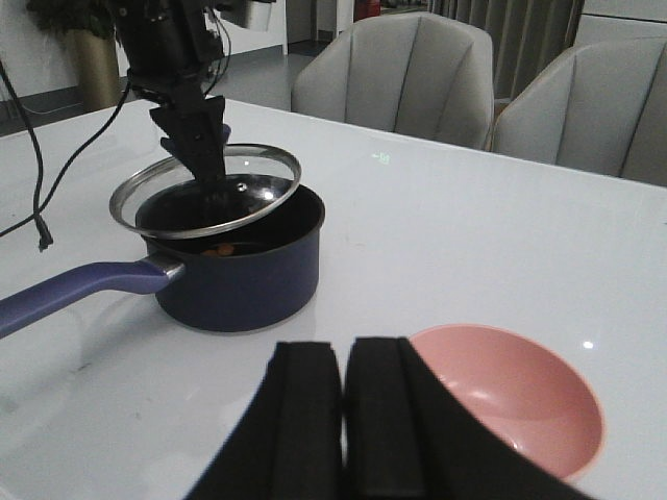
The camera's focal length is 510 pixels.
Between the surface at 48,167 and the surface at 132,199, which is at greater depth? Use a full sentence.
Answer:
Of the surface at 48,167 and the surface at 132,199, the one sitting further away is the surface at 48,167.
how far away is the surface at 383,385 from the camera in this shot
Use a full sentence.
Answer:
The depth of the surface at 383,385 is 9.1 cm.
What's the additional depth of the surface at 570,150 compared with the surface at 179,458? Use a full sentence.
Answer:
Along the depth axis, the surface at 570,150 lies beyond the surface at 179,458 by 70.3 cm.
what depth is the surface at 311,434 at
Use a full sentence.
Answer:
In camera coordinates, the surface at 311,434 has a depth of 7.7 cm.
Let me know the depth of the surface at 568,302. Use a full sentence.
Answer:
The z-distance from the camera to the surface at 568,302 is 51.3 cm.
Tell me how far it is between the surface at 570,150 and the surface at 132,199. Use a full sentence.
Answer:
Measured in 3D, the distance from the surface at 570,150 to the surface at 132,199 is 89.6 cm.
